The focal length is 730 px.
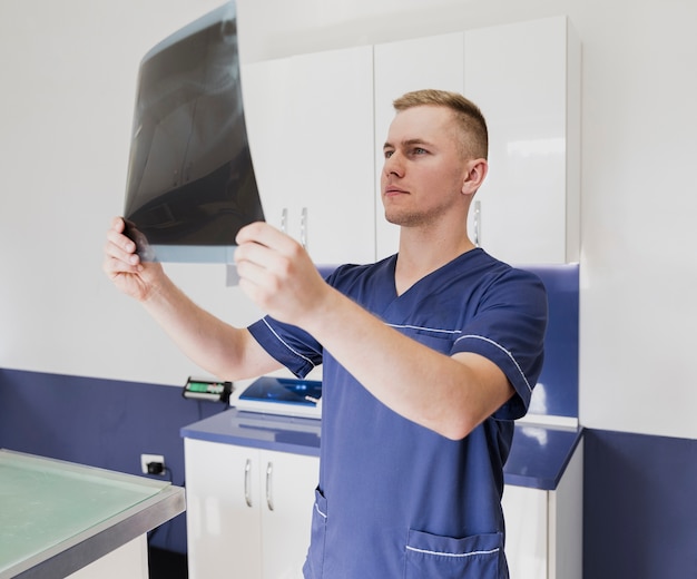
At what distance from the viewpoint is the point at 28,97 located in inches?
134

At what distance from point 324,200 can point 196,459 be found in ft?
3.14

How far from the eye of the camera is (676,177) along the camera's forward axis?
2164mm

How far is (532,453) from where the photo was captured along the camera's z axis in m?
2.09

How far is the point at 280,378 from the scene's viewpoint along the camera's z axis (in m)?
2.76

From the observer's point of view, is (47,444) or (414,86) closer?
(414,86)

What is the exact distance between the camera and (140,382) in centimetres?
321

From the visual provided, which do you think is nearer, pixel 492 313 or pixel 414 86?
pixel 492 313

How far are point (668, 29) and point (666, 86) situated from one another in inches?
6.4

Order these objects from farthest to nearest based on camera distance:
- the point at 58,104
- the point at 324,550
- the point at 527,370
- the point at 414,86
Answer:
the point at 58,104 → the point at 414,86 → the point at 324,550 → the point at 527,370

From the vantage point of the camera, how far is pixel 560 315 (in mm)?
2354

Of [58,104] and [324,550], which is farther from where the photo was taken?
[58,104]

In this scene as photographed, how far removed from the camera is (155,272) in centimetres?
112

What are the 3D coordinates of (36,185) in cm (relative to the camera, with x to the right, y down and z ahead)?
(-146, -49, 342)

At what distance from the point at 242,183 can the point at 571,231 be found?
147cm

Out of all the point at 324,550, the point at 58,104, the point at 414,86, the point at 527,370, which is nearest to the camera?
the point at 527,370

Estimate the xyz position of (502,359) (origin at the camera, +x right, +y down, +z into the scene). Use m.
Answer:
(0.23, 0.10, 1.08)

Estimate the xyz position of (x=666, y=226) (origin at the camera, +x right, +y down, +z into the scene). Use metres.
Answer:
(0.95, -0.19, 2.19)

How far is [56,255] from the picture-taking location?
341 cm

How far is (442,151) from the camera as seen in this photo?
4.49ft

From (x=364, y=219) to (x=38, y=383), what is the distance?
2.10 meters

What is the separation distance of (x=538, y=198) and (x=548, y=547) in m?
0.94

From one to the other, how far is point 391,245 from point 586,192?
63 cm
